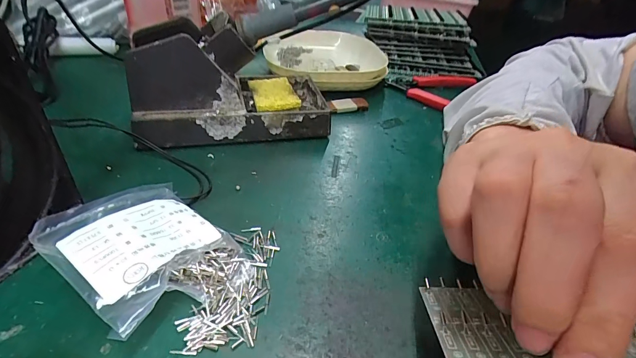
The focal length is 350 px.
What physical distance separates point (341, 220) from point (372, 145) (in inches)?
3.94

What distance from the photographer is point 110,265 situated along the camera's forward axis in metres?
0.16

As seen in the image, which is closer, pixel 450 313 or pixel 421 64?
pixel 450 313

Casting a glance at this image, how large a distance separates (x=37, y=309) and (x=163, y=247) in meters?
0.06

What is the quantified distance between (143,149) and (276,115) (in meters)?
0.11

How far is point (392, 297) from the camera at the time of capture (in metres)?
0.19

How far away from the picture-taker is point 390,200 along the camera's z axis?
0.26 metres

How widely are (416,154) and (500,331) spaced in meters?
0.19

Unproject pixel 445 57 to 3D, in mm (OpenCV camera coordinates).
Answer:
(170, -162, 463)

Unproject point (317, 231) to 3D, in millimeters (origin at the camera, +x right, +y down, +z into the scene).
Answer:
(0, 34, 225)

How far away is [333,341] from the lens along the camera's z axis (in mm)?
171

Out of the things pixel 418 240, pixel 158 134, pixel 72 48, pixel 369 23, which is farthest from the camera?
pixel 369 23

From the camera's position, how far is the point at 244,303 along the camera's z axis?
179 mm

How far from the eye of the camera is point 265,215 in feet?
0.76

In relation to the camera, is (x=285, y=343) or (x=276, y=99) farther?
(x=276, y=99)

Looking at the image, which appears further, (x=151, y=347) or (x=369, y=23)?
(x=369, y=23)

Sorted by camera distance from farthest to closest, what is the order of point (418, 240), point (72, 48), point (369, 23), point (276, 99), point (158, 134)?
point (369, 23) > point (72, 48) > point (276, 99) > point (158, 134) > point (418, 240)

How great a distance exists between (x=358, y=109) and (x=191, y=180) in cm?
18.7

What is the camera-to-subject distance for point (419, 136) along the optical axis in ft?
1.10

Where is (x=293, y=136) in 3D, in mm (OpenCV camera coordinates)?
(-22, -37, 301)

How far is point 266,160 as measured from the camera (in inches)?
11.03

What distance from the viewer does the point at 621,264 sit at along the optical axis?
105mm

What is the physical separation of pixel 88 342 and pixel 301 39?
15.42 inches
